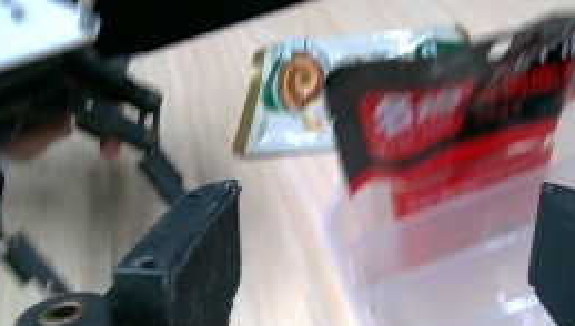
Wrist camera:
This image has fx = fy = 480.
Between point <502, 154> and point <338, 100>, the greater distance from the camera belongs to point <502, 154>.
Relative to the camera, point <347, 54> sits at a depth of 0.376 meters.
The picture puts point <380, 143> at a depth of 0.177 meters.
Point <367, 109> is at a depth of 0.164 meters.
